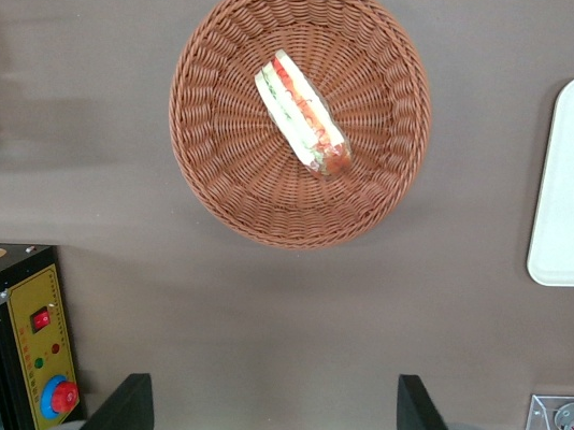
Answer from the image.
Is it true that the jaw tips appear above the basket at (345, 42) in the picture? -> No
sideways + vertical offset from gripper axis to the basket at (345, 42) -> 5.6 cm to the right / 23.2 cm up
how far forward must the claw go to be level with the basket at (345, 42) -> Approximately 35.8 cm
